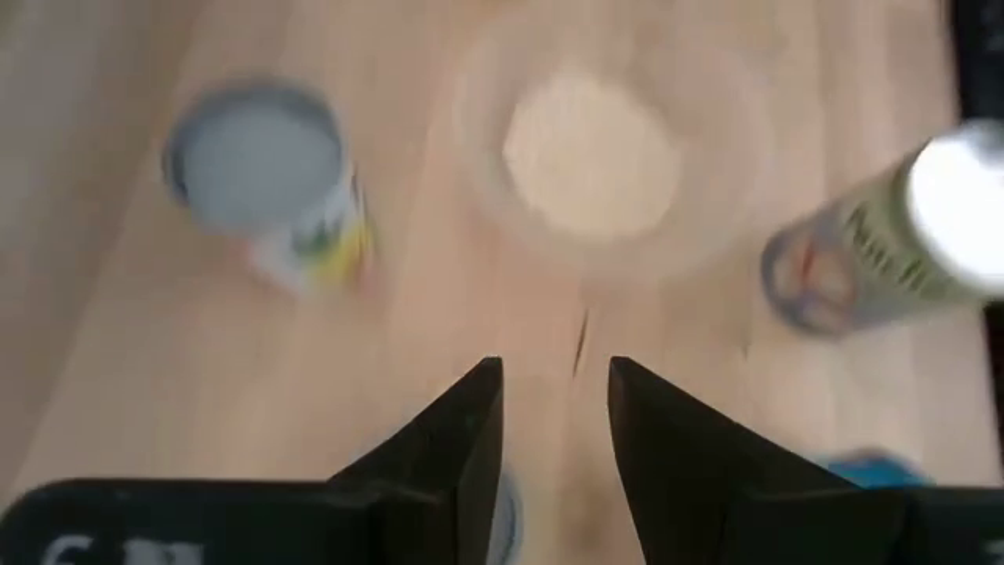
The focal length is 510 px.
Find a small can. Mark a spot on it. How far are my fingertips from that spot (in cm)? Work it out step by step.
Where the fingertips would meet: at (554, 377), depth ≈ 11.0 cm
Small can: at (259, 171), depth ≈ 17.9 cm
Forward = object depth − fingertip depth = 17.9 − 11.0 = 6.9 cm
Right of the fingertips ≈ -9.8 cm
Down from the fingertips ≈ -6.0 cm
Distance = √(forward² + right² + down²) = √(6.9² + (-9.8)² + (-6.0)²) = 13.4 cm
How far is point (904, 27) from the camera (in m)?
0.343
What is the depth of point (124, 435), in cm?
21.8
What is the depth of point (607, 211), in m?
0.266
